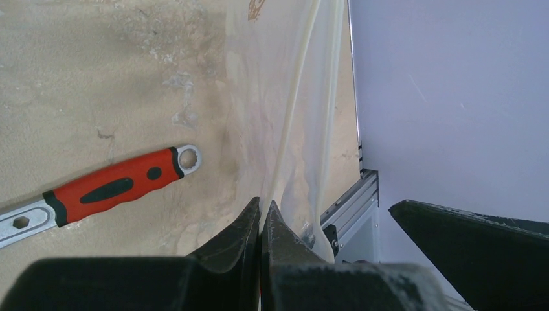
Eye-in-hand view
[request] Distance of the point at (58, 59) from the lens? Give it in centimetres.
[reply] 20.8 cm.
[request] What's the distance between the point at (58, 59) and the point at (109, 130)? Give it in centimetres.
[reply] 6.3 cm.
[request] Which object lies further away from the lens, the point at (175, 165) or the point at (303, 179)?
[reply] The point at (303, 179).
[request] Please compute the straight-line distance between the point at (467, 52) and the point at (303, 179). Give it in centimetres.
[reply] 33.7 cm.
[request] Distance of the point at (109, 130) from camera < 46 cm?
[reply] Yes.
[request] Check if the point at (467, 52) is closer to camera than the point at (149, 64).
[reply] No.
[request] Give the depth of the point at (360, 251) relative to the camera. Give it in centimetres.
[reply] 65.2 cm.
